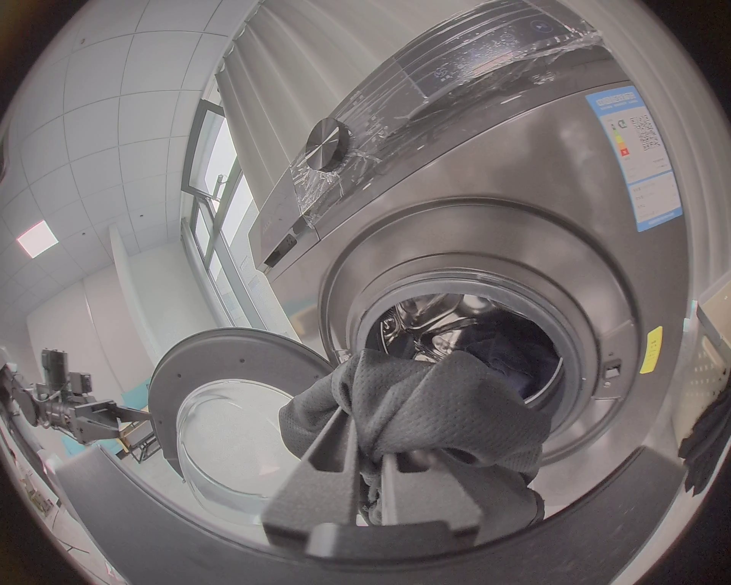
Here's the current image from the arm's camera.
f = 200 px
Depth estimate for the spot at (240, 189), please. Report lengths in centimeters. 167.2 centimeters
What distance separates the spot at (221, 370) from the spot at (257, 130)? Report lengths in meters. 1.321 meters
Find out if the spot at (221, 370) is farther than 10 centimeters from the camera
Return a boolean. true
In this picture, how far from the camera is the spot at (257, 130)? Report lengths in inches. 34.9 inches
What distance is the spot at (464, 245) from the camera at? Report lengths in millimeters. 169 millimeters
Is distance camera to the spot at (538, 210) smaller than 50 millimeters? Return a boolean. false
